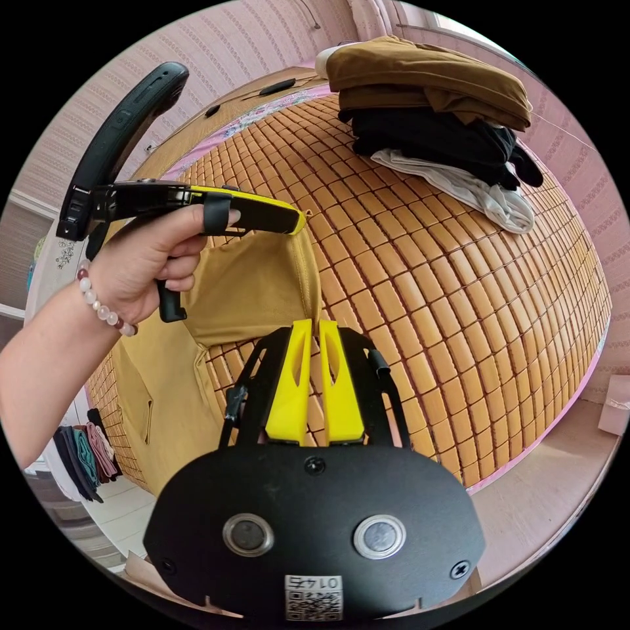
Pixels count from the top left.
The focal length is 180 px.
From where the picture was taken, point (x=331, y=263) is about 188 millimeters away.
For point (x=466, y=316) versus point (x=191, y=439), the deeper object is point (x=191, y=439).
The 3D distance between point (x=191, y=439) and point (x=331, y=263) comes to 318 millimeters.
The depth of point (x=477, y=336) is 142 millimeters.
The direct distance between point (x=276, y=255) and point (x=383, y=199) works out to 145 millimeters.
